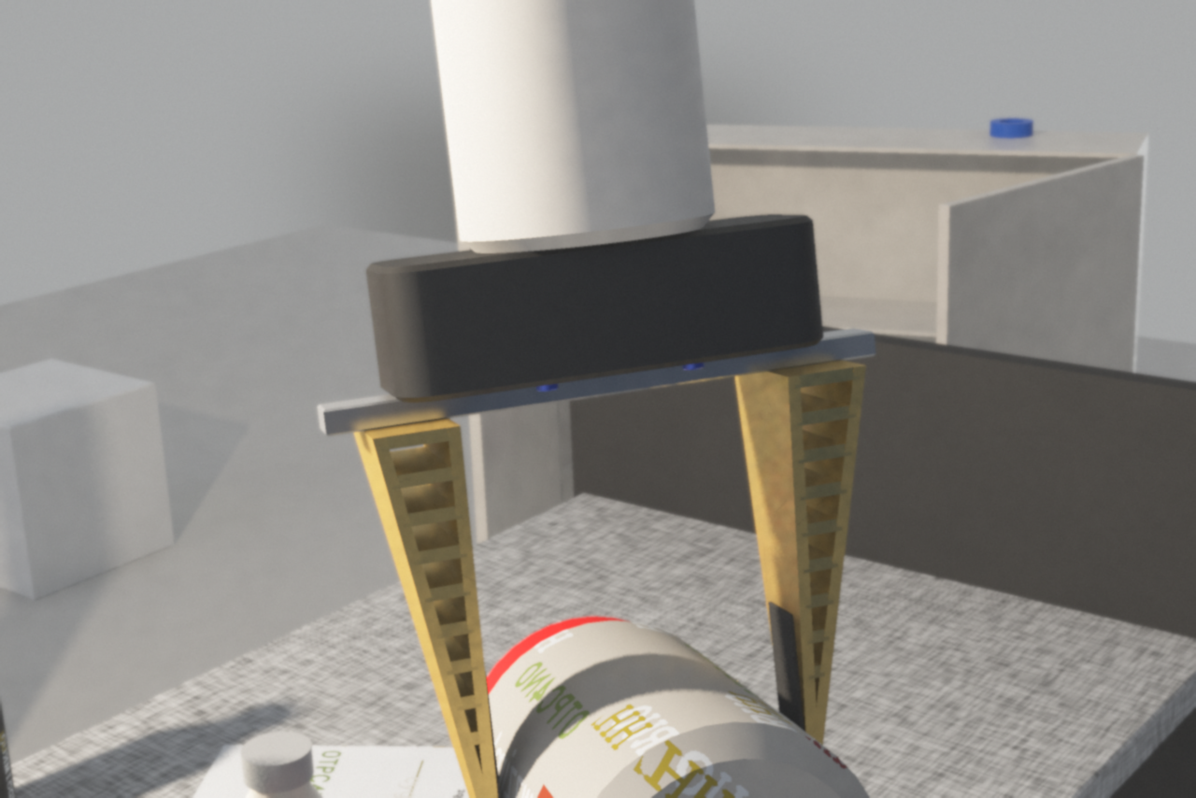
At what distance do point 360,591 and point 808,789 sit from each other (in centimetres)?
318.5

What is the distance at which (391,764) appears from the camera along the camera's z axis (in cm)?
110.8

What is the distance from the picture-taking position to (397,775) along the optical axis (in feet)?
3.595

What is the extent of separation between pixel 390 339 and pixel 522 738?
0.101 m

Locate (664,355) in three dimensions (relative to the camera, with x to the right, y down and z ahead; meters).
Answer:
(0.015, -0.010, 0.389)

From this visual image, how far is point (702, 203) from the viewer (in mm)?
387

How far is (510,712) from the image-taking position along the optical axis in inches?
16.85

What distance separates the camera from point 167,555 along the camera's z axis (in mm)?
3716

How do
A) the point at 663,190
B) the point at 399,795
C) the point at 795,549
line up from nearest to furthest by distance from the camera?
1. the point at 663,190
2. the point at 795,549
3. the point at 399,795

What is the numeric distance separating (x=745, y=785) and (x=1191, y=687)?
0.906 m

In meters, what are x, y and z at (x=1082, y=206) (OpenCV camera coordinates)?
(0.582, -0.232, 2.119)

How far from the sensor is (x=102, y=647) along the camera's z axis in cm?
329.0

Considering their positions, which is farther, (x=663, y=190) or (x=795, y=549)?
(x=795, y=549)

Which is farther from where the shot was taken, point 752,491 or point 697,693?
point 752,491

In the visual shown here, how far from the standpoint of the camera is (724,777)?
36.1 cm

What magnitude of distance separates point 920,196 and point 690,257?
2.156 meters

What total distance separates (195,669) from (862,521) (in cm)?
206.2

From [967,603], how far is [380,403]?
987 millimetres

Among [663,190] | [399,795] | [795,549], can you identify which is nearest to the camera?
[663,190]

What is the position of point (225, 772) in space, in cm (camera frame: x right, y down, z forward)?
(-23.4, 23.4, 110.8)

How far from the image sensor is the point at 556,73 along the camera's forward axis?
0.368 meters

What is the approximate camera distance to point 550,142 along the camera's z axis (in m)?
0.370
